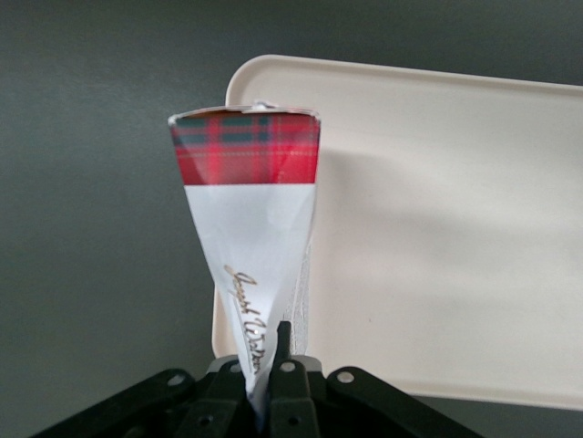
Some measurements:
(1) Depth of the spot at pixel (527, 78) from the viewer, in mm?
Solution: Somewhere near 271 mm.
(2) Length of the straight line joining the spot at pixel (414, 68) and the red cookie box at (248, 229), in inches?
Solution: Looks like 8.9 in.
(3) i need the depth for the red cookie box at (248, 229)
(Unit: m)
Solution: Roughly 0.113 m from the viewpoint.
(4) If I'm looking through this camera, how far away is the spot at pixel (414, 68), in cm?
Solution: 27.0 cm.
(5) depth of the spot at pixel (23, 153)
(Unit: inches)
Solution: 11.3 in, roughly.
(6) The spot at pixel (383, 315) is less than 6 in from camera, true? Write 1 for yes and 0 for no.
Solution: 0
